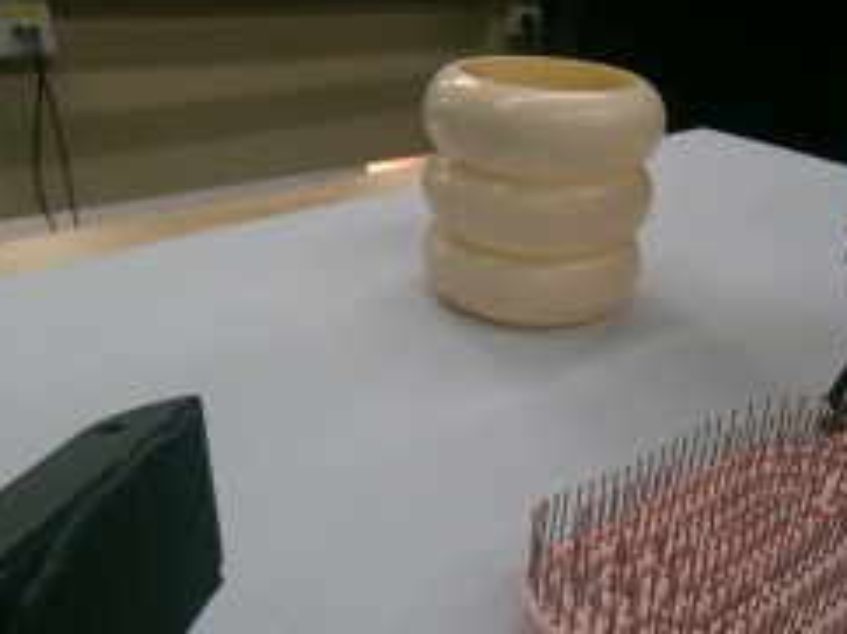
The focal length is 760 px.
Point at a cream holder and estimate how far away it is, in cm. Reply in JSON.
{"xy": [547, 124], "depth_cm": 28.8}
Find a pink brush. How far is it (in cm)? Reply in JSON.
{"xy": [722, 583], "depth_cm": 19.1}
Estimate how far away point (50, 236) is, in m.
0.449
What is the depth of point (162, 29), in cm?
136.4
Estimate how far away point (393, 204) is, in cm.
47.1
